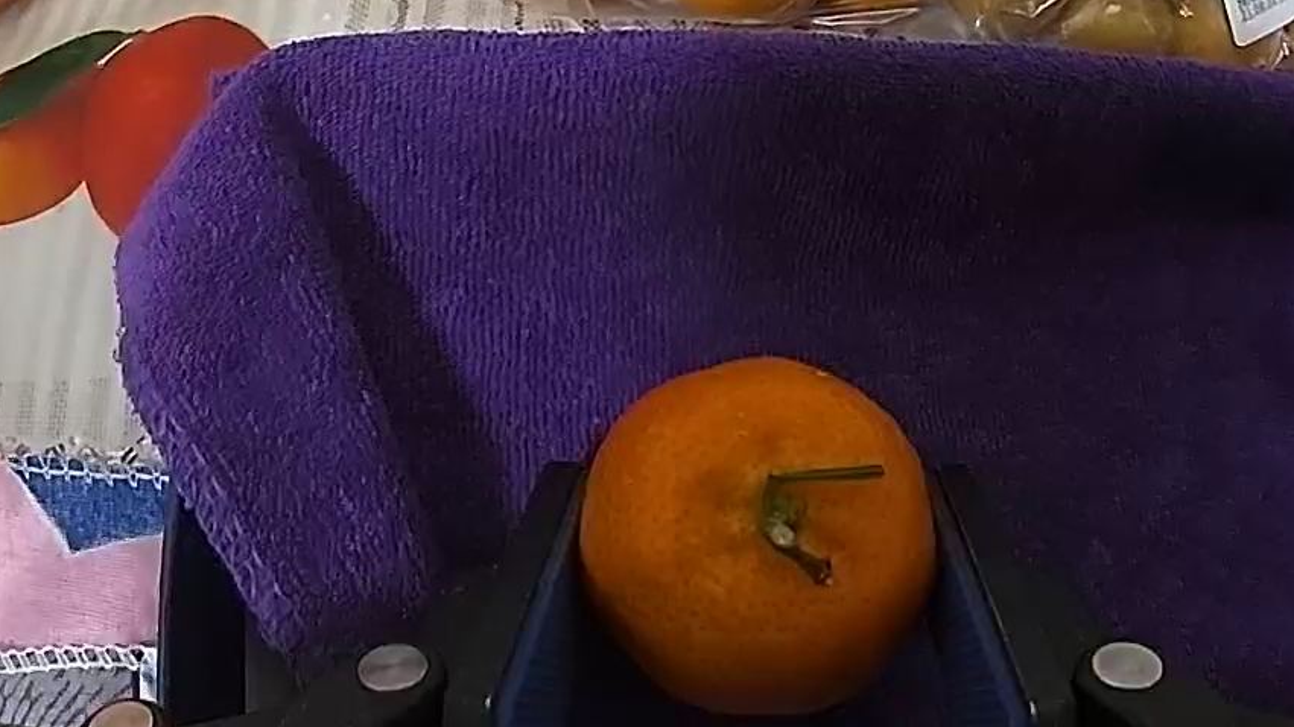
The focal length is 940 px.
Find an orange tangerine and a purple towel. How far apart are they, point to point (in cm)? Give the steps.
Orange tangerine: pixel (759, 574), depth ≈ 8.8 cm
Purple towel: pixel (1078, 262), depth ≈ 14.7 cm
Difference across the image ≈ 6.0 cm
Depth difference = 14.7 - 8.8 = 5.9 cm
Distance = √(difference across the image² + depth difference²) = √(6.0² + 5.9²) = 8.4 cm
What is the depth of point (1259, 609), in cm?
13.1
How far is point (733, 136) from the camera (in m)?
0.127
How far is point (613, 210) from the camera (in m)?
0.127
